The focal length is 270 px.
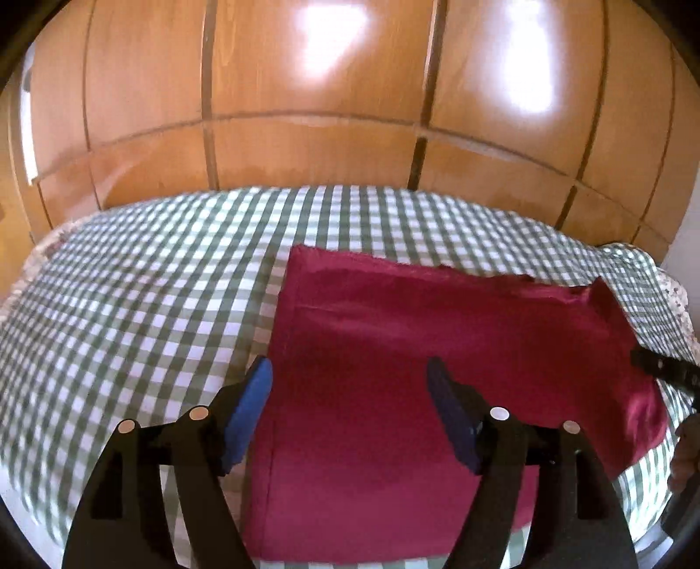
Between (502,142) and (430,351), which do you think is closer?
(430,351)

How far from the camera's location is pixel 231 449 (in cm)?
6.8

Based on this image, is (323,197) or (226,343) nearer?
(226,343)

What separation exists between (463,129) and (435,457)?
495 millimetres

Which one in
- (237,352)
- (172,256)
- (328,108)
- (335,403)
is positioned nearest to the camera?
(335,403)

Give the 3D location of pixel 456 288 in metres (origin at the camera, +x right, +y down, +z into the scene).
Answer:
(0.108, -0.005, 0.256)

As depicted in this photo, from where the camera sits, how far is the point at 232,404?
0.080 meters

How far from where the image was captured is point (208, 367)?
0.649 feet

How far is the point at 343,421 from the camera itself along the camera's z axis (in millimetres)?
168

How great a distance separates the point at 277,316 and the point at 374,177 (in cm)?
35.6

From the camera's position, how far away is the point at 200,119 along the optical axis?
0.371 m

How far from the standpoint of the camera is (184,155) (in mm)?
416

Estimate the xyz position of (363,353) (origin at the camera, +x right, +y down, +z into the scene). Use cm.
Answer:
(1.2, 4.6, 20.7)

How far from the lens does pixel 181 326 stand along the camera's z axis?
22.4cm

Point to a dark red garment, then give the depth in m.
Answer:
(394, 350), 0.211 m

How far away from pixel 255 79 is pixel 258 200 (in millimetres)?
229

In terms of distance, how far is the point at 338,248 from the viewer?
1.099ft

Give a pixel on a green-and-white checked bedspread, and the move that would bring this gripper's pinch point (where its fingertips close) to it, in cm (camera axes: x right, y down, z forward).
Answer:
(131,307), offset (-24.2, -2.0, 10.0)

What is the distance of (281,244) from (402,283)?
0.167m
